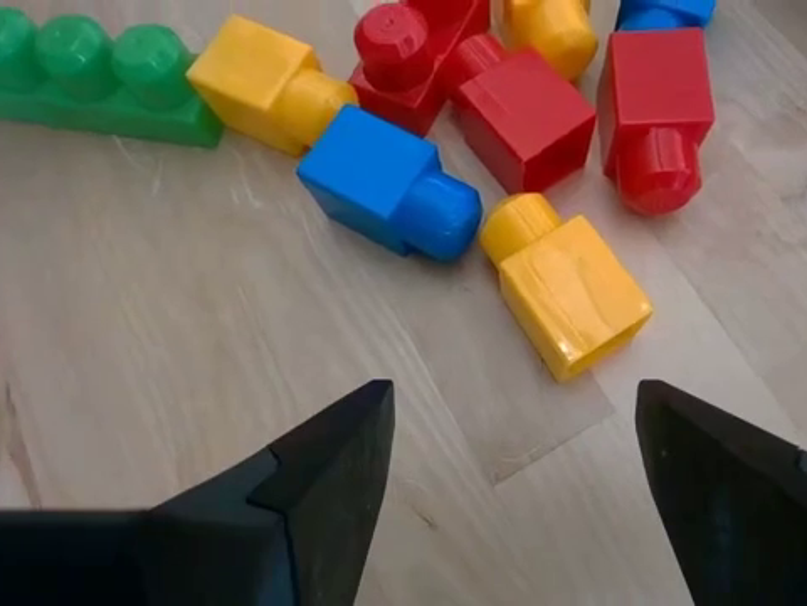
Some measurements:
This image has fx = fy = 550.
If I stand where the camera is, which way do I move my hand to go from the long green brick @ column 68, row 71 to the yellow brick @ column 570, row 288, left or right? right
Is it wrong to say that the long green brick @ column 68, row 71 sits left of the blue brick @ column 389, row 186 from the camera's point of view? no
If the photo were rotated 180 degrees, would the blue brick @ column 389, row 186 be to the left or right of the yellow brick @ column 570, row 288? right
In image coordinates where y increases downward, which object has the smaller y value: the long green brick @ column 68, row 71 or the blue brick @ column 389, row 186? the long green brick
